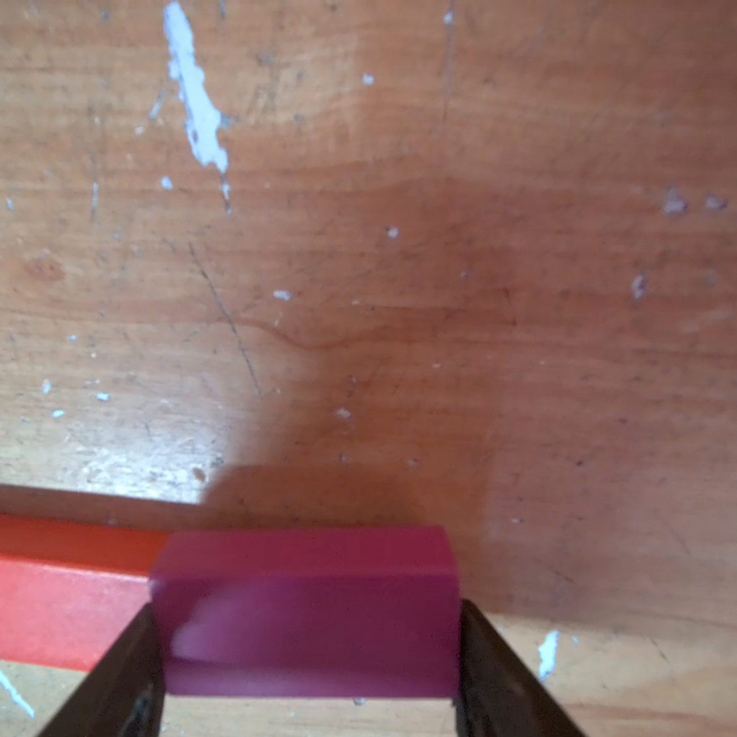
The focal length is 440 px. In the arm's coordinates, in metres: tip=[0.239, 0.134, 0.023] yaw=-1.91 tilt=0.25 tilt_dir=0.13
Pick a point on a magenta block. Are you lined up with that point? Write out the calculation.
Magenta block: at (285, 612)
Where the gripper would land: (312, 627)
Error right in the image ≈ -0.005 m
Error up in the image ≈ 0.010 m
Image right, in the arm's axes = (cos(yaw), sin(yaw)) = (cos(-1.91), sin(-1.91)) = (-0.333, -0.943)
Image up, in the arm's axes = (-sin(yaw), cos(yaw)) = (0.943, -0.333)
Move = error right × image right + error up × image up = -0.005 × (-0.333, -0.943) + 0.010 × (0.943, -0.333) = (0.011, 0.001) m
New position = tip + move = (0.239, 0.134) + (0.011, 0.001) = (0.250, 0.135) m
Length of the move = √(0.011² + 0.001²) = 0.011 m
Lined up (within 0.02 m)? 0.011 < 0.02, so yes
